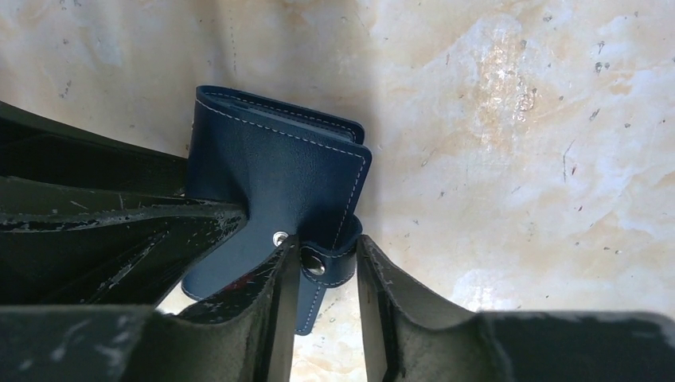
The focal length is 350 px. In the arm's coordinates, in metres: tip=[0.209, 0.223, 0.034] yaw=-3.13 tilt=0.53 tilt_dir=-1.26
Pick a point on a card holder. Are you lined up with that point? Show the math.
Card holder: pixel (279, 159)
Spot straight below the gripper: (328, 240)
Offset right in the picture: about -0.019 m
Offset up in the picture: about 0.036 m
Picture right, in the arm's axes = (cos(yaw), sin(yaw)) = (cos(-3.13), sin(-3.13)) = (-1.000, -0.012)
Picture up, in the arm's axes = (-sin(yaw), cos(yaw)) = (0.012, -1.000)
Move = offset right * picture right + offset up * picture up = -0.019 * (-1.000, -0.012) + 0.036 * (0.012, -1.000) = (0.019, -0.036) m
New position = tip + move = (0.209, 0.223) + (0.019, -0.036) = (0.228, 0.187) m
Length of the move = sqrt(0.019^2 + (-0.036)^2) = 0.041 m
Lined up (within 0.02 m)? 0.041 >= 0.02, so no
